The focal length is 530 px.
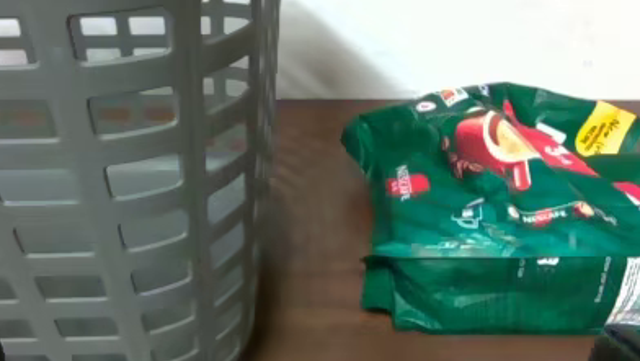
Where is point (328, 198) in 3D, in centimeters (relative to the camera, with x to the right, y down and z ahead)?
(0.7, 1.5, 45.2)

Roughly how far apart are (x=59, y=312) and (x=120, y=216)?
2.22 inches

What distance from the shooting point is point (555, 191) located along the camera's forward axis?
1.040 ft

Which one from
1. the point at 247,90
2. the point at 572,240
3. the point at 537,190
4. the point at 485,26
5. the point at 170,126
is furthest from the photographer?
the point at 485,26

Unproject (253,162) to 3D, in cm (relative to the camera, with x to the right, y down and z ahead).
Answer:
(-2.6, -0.7, 20.4)

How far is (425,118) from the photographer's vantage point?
1.300 ft

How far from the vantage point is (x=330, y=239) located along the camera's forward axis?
1.330 feet

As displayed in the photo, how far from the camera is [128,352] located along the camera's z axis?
215 mm

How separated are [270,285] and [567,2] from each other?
44.8 cm

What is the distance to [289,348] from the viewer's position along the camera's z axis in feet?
1.03

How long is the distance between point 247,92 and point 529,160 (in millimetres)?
224

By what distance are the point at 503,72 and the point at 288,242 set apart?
1.184 ft

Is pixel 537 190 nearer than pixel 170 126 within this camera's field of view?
No

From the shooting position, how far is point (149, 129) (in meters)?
0.16

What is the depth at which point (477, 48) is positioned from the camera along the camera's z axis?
0.60 metres

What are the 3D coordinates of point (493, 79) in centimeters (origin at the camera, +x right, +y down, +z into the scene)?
(20.1, -11.7, 61.9)

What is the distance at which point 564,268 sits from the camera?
29.2cm

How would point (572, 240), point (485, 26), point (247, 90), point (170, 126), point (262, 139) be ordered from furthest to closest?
point (485, 26)
point (572, 240)
point (262, 139)
point (247, 90)
point (170, 126)

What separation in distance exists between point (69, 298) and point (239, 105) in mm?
99

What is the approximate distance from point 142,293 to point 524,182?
0.24 meters

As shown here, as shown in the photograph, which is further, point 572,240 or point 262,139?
point 572,240

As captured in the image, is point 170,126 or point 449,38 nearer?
point 170,126

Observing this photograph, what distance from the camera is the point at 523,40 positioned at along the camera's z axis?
1.947 feet
